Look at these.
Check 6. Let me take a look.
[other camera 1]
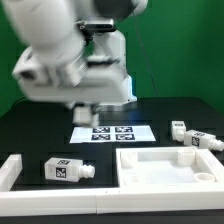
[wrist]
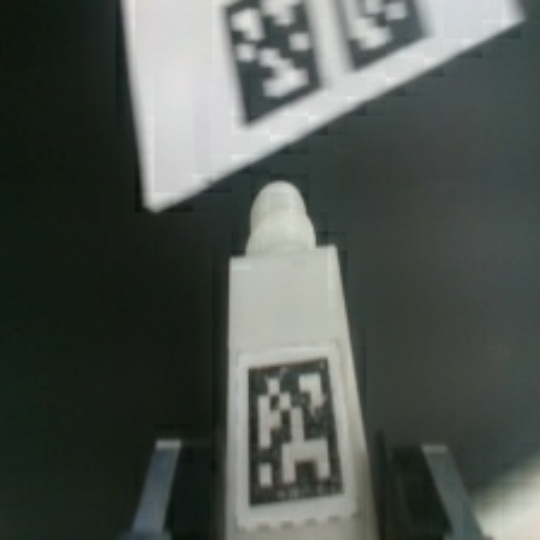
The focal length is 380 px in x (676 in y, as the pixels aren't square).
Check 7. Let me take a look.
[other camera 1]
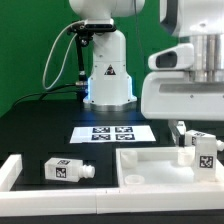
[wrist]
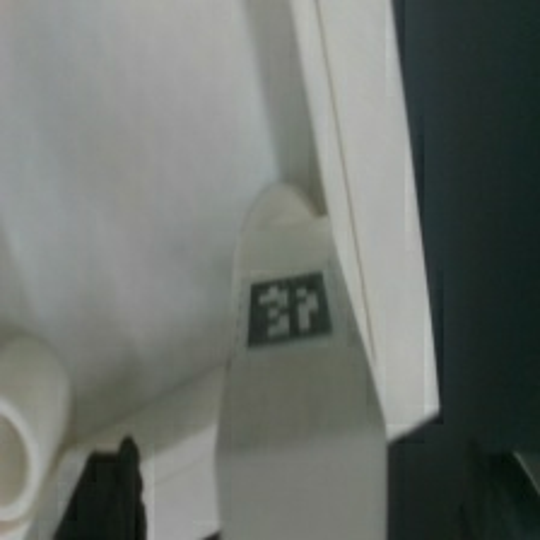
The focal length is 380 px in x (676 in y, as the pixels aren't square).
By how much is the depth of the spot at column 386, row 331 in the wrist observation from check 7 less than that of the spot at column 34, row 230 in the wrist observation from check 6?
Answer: 58mm
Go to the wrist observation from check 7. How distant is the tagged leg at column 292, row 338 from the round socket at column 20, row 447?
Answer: approx. 131mm
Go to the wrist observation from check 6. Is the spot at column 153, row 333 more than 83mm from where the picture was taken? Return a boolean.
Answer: true
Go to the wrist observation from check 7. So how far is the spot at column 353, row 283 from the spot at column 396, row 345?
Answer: approx. 22mm
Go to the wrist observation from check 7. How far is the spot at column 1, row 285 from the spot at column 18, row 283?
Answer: approx. 7mm
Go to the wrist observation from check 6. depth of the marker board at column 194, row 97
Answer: approx. 208mm
